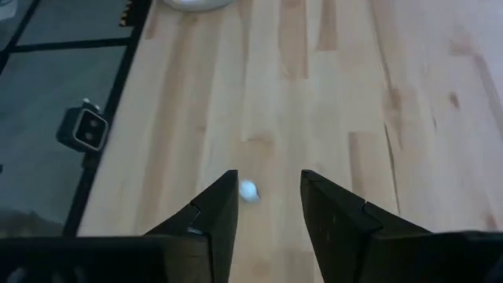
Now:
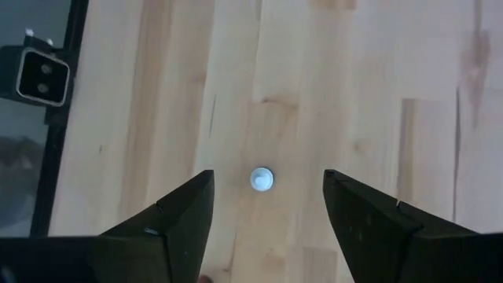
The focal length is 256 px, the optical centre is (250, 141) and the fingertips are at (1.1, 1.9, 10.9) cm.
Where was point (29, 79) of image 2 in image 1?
[82, 129]
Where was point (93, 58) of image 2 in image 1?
[124, 118]
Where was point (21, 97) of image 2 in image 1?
[75, 140]
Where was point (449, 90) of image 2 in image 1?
[379, 125]
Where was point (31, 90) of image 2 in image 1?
[82, 136]
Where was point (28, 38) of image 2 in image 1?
[85, 104]
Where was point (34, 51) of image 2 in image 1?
[88, 110]
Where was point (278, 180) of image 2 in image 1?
[262, 197]
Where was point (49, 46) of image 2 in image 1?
[96, 110]
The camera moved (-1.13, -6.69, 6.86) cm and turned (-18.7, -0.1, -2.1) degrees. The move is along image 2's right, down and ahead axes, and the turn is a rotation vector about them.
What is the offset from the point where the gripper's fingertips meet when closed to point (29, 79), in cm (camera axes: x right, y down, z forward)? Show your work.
Match in image 1: (82, 129)
Lens distortion: small
Corrected for the turn = (82, 129) rotated by (18.7, 0.1, 2.1) degrees = (72, 34)
Disparity in y = 34 - 79 = -45 px
Pixels from centre = 34 - 141 = -107 px
Depth = (focal length * move down - pixels from centre * move ahead) / disparity = (256 * (-6.69) - (-107) * 6.86) / (-45) = (-1712.64 - (-734.02)) / (-45) = -978.62 / (-45) = 21.7 cm
Right of the camera: about -19.0 cm
Down from the camera: about -5.3 cm
From the fingertips = (right, down, depth) - fingertips = (-19.0, -5.3, 21.7) - (1.1, 1.9, 10.9) = (-20.1, -7.2, 10.8) cm
Between the fingers? no
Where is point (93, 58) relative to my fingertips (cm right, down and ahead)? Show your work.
Match in image 1: (124, 118)
Lens distortion: small
Corrected for the turn = (124, 118) rotated by (18.7, 0.1, 2.1) degrees = (116, 23)
Disparity in y = 23 - 58 = -35 px
Pixels from centre = 23 - 141 = -118 px
Depth = (focal length * move down - pixels from centre * move ahead) / disparity = (256 * (-6.69) - (-118) * 6.86) / (-35) = (-1712.64 - (-809.48)) / (-35) = -903.16 / (-35) = 25.8 cm
Right of the camera: about -16.0 cm
Down from the camera: about -8.4 cm
From the fingertips = (right, down, depth) - fingertips = (-16.0, -8.4, 25.8) - (1.1, 1.9, 10.9) = (-17.1, -10.3, 14.9) cm
Between the fingers? no
